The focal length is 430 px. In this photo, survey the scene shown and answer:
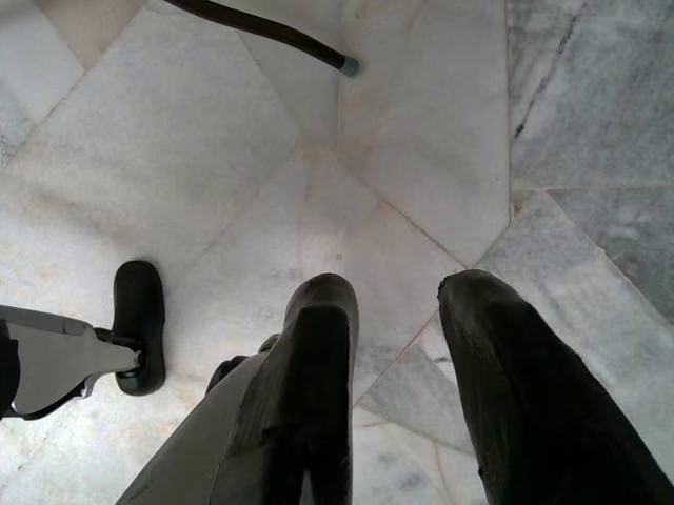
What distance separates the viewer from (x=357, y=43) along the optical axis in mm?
648

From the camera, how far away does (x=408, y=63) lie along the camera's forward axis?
0.647m

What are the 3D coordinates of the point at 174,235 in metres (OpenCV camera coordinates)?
(-0.254, -0.019, 0.655)

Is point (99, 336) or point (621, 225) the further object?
point (621, 225)

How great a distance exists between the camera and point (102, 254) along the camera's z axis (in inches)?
25.88

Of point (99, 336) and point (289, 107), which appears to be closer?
point (99, 336)

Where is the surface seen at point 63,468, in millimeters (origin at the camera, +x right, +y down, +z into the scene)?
(-427, 343, 658)

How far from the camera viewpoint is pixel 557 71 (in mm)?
646

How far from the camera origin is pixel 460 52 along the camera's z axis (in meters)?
0.647

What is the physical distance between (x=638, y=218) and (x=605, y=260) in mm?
81

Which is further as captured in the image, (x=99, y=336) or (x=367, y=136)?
(x=367, y=136)

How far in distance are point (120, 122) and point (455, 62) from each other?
20.53 inches

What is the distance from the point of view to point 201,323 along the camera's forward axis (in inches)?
25.75

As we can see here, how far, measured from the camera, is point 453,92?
0.646 meters

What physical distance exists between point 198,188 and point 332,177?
0.675ft

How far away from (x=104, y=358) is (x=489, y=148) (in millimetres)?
597

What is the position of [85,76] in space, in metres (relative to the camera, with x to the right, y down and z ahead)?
(-0.394, -0.265, 0.659)

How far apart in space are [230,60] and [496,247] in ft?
1.626

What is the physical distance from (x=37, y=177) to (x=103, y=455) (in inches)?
17.44

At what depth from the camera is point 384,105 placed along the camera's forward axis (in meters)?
0.647

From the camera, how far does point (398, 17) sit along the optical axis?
0.646 m
